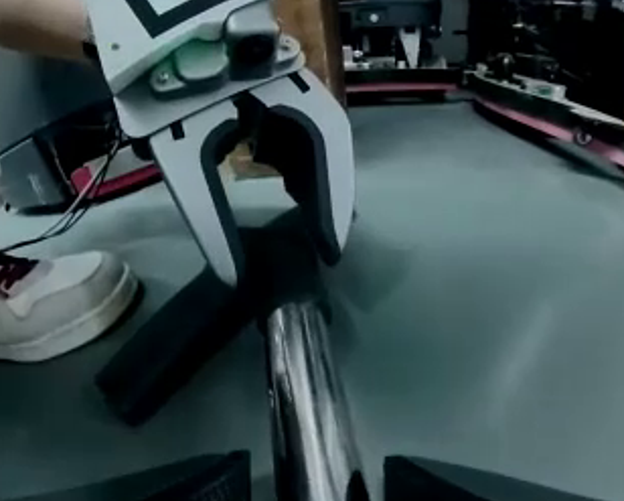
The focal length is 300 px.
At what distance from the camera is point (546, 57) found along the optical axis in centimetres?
51.4

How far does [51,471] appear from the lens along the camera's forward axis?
12.2 centimetres

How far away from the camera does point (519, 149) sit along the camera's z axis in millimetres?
486

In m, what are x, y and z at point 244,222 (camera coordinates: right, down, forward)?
(-0.076, -0.033, 0.342)

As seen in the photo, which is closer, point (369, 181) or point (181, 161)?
point (181, 161)

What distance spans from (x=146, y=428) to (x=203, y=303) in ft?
0.28

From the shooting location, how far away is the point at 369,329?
0.19 meters

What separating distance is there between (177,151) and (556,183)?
1.520 feet

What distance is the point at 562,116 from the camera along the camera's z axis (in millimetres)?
413

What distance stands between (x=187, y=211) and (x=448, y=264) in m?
0.20

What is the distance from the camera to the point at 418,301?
0.21 metres

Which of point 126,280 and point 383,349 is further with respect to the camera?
point 126,280

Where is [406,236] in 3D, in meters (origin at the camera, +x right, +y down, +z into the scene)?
(0.088, -0.015, 0.281)

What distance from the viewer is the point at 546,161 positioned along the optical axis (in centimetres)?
43.7

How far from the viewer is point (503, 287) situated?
0.21m

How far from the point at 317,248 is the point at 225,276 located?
0.05 meters

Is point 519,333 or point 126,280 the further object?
point 126,280

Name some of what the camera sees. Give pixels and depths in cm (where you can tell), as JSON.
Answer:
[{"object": "nozzle", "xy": [167, 341], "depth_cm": 17.3}, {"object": "chrome tube", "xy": [310, 414]}]
